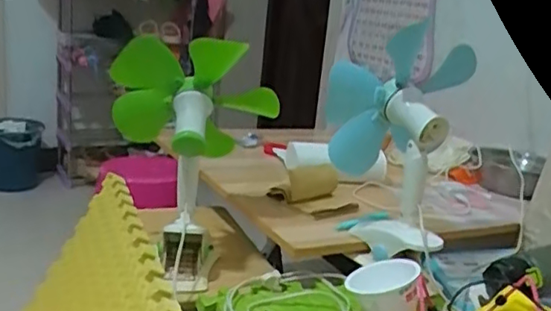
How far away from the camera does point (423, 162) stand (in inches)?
31.31

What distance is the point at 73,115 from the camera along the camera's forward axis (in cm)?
244.1

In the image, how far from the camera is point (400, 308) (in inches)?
27.86

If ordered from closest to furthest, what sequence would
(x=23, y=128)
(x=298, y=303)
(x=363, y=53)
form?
(x=298, y=303) → (x=363, y=53) → (x=23, y=128)

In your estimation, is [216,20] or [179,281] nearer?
[179,281]

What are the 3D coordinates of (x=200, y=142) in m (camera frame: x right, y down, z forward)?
(-0.106, -0.019, 0.830)

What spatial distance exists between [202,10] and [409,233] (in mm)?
1781

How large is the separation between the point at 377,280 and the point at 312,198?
267mm

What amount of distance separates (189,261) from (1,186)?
2.025m

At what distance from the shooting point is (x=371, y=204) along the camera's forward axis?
1114mm

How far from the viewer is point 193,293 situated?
82.0 cm

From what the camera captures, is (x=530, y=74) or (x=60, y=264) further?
(x=530, y=74)

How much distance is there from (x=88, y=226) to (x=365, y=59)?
42.20 inches

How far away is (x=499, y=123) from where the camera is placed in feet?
4.424

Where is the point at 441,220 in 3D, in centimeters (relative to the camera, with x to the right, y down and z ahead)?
(28.0, 10.9, 99.0)

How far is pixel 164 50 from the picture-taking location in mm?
854

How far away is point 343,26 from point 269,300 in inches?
48.32

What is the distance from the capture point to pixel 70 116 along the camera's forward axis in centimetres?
241.3

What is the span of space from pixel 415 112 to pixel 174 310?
1.330 feet

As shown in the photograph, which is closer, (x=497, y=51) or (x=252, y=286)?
(x=252, y=286)

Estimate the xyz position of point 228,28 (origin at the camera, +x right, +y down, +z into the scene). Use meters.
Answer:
(-0.195, -0.531, 2.464)

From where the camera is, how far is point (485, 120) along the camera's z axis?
1346 millimetres

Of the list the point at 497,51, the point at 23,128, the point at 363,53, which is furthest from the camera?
the point at 23,128
